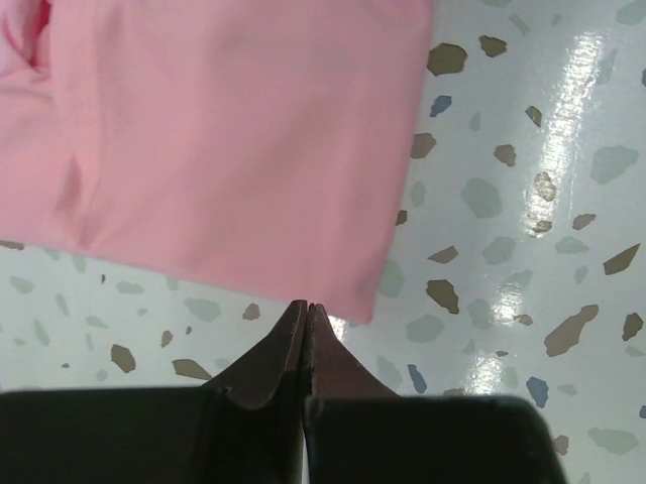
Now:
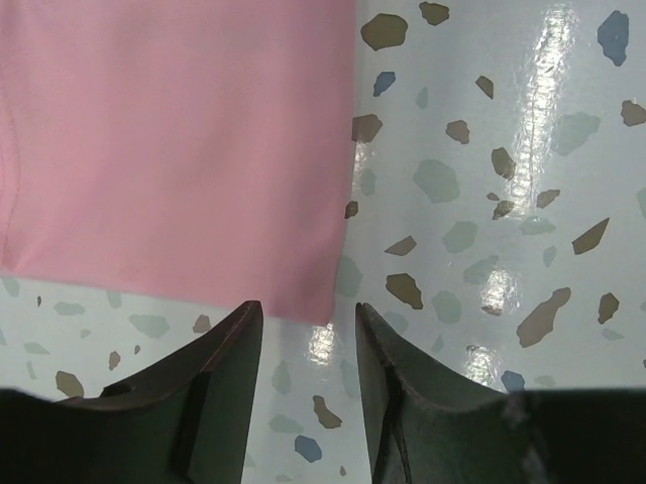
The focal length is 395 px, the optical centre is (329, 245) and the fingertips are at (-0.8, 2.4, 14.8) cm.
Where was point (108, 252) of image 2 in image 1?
[172, 240]
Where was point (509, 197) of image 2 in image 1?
[547, 217]
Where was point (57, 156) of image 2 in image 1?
[138, 151]
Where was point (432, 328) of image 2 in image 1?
[466, 332]
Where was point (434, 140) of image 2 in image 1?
[482, 161]
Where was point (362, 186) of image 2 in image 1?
[413, 197]
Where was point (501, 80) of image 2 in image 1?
[549, 111]
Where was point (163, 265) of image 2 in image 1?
[221, 256]
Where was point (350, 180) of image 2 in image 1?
[403, 192]
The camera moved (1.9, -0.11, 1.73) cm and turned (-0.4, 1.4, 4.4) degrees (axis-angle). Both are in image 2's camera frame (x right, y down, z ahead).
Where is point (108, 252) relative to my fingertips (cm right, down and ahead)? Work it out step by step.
Same point in image 1: (172, 240)
Lens distortion: small
Without the rotation = (172, 240) rotated by (0.4, -1.4, -4.4) degrees = (161, 250)
Shift in x = 161 - 108 = 53 px
Pixels from centre = 161 - 329 = -168 px
Depth = (focal length × move right - pixels from centre × move ahead) / shift = (395 × 1.9 - (-168) × 1.73) / 53 = (750.5 - (-290.64)) / 53 = 1041.14 / 53 = 19.6 cm
Right of the camera = (x - centre x) × depth / focal length = (108 - 329) × 19.6 / 395 = -11.0 cm
Down from the camera = (y - centre y) × depth / focal length = (252 - 245) × 19.6 / 395 = 0.3 cm
From the fingertips = (right, down, depth) - fingertips = (-11.0, 0.3, 19.6) - (-0.8, 2.4, 14.8) = (-10.2, -2.1, 4.8) cm
Between the fingers? no
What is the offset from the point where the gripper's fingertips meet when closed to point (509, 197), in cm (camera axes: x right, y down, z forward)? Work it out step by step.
Same point in image 1: (547, 217)
Lens distortion: small
Without the rotation = (547, 217) rotated by (0.4, -1.4, -4.4) degrees = (532, 199)
Shift in x = 532 - 509 = 23 px
Pixels from centre = 532 - 329 = 203 px
Depth = (focal length × move right - pixels from centre × move ahead) / shift = (395 × 1.9 - 203 × 1.73) / 23 = (750.5 - 351.19) / 23 = 399.31 / 23 = 17.4 cm
Right of the camera = (x - centre x) × depth / focal length = (509 - 329) × 17.4 / 395 = 7.9 cm
Down from the camera = (y - centre y) × depth / focal length = (197 - 245) × 17.4 / 395 = -2.1 cm
From the fingertips = (right, down, depth) - fingertips = (7.9, -2.1, 17.4) - (-0.8, 2.4, 14.8) = (8.7, -4.5, 2.6) cm
Between the fingers? no
